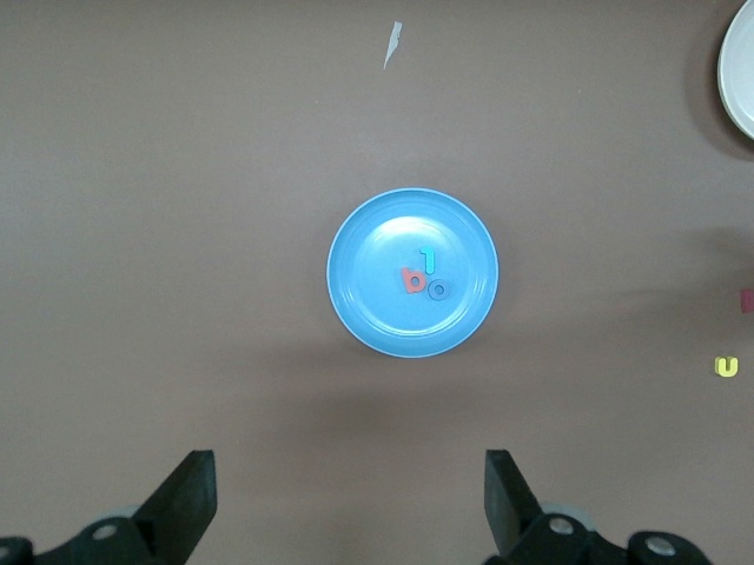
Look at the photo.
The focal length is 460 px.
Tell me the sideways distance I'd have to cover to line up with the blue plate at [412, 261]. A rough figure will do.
For the blue plate at [412, 261]: 5 centimeters to the right.
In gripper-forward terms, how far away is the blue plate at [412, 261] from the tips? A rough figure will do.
That'd be 39 centimeters.
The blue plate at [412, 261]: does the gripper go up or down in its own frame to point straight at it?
To aim directly at the blue plate at [412, 261], the end effector must shift, in its own frame, up.
